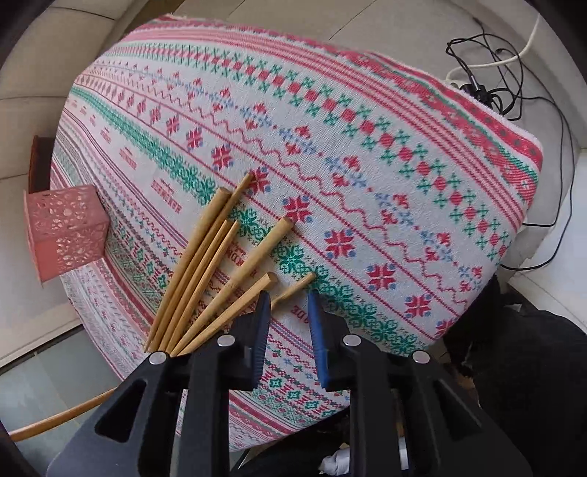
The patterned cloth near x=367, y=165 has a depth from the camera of 107mm.
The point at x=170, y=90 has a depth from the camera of 132mm.
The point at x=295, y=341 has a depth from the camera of 148mm.
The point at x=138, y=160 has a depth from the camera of 160mm.
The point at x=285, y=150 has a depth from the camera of 119mm.
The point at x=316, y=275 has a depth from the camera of 131mm.
